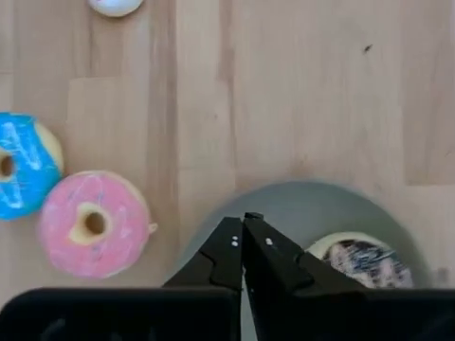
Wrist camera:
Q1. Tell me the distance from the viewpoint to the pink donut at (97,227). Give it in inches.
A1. ~9.4 in

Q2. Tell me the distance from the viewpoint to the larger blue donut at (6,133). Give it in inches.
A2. ~9.0 in

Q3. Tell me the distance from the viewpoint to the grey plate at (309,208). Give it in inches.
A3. ~9.7 in

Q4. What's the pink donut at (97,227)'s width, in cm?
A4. ~8.0 cm

